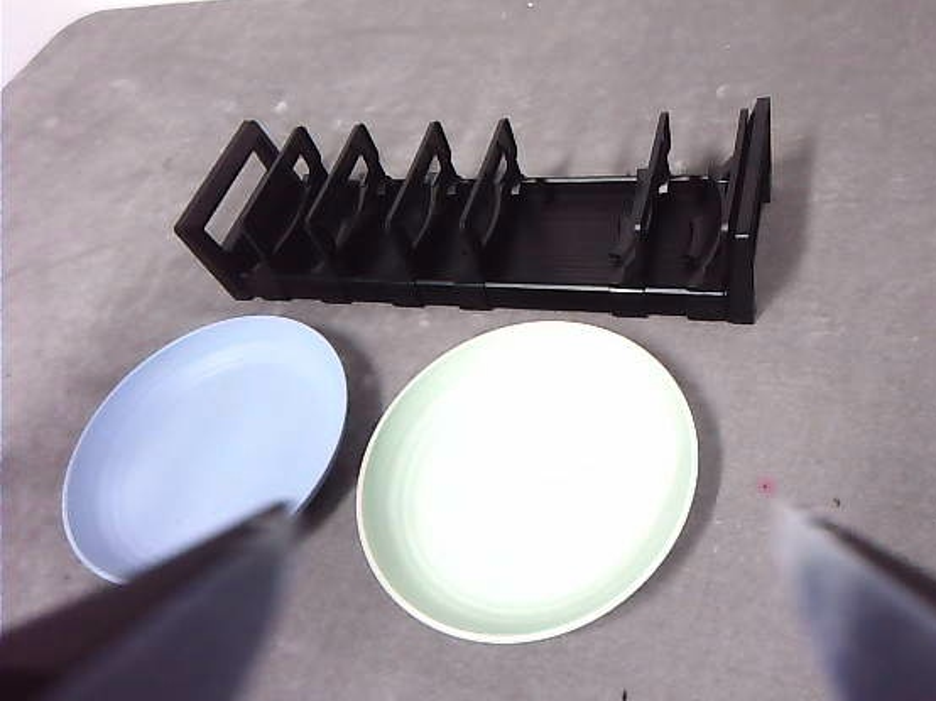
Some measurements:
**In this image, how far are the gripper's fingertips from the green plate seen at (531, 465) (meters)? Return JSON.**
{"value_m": 0.339}

